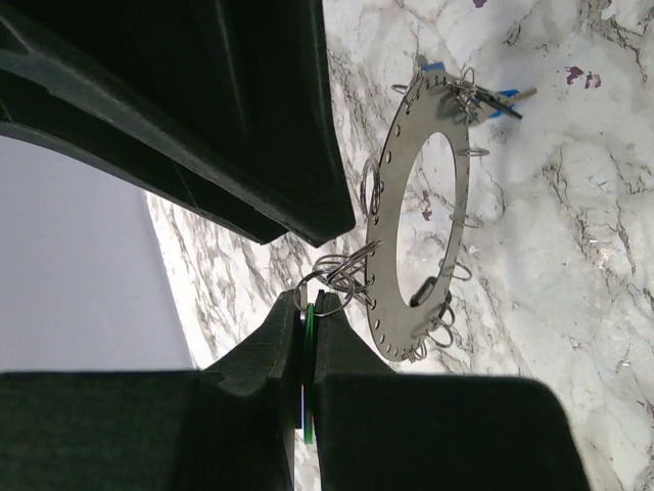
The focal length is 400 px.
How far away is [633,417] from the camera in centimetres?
26.9

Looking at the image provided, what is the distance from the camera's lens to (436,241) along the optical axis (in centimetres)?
33.0

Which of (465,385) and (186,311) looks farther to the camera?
(186,311)

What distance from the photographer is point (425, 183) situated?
0.323 meters

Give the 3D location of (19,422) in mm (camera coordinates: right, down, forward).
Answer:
(-25, 14, 32)

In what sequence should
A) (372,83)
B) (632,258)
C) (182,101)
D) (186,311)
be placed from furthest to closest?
(186,311)
(372,83)
(632,258)
(182,101)

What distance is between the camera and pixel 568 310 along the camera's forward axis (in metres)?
0.278

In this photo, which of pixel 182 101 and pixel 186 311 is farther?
pixel 186 311

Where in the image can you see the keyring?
(386, 247)

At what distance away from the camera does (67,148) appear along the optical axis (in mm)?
107

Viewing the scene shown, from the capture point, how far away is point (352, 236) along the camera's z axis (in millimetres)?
387

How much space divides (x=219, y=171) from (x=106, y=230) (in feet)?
2.055

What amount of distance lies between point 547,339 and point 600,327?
3.6 cm

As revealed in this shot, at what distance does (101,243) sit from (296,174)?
621 mm

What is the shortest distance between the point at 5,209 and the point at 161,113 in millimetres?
607

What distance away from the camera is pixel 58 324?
56.5 centimetres

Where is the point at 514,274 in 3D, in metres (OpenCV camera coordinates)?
(0.136, 0.018, 0.295)

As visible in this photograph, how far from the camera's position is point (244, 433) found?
5.2 centimetres
